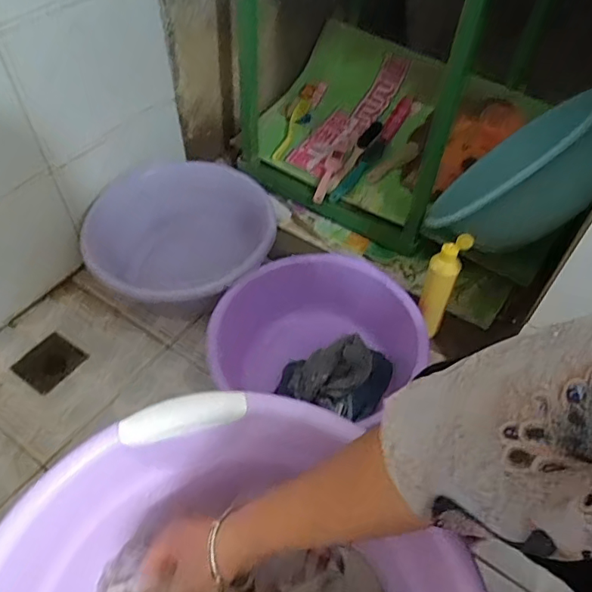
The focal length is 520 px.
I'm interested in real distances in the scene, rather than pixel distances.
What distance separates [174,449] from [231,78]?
945mm

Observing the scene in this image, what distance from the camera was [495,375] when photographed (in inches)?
13.35

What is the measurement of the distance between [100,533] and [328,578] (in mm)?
226

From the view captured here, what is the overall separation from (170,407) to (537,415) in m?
0.31

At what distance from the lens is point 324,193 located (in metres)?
1.19

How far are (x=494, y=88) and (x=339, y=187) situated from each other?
43.4cm

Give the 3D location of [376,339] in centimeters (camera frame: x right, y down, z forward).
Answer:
(15.8, 8.5, 102.6)

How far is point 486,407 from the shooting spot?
328 millimetres

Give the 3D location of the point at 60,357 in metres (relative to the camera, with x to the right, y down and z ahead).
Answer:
(-0.452, 0.120, 1.009)

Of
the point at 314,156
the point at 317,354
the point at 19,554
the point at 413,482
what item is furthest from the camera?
the point at 314,156

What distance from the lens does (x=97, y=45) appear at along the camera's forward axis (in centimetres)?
103.1

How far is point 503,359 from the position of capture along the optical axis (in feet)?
1.14

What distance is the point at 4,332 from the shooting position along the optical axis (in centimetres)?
103.3

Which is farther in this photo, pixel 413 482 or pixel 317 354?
pixel 317 354

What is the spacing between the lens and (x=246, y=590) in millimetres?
469

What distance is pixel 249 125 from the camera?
1.23 metres

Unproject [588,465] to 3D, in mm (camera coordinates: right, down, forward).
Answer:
(160, 93, 281)

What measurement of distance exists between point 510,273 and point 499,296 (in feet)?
0.17

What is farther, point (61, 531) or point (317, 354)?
point (317, 354)

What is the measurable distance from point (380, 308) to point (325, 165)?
411 millimetres

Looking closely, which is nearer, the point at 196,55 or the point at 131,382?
the point at 131,382

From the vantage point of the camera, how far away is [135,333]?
103.8 centimetres

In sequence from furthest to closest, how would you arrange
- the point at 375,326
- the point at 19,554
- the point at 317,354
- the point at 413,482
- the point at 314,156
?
the point at 314,156 > the point at 375,326 > the point at 317,354 > the point at 19,554 > the point at 413,482
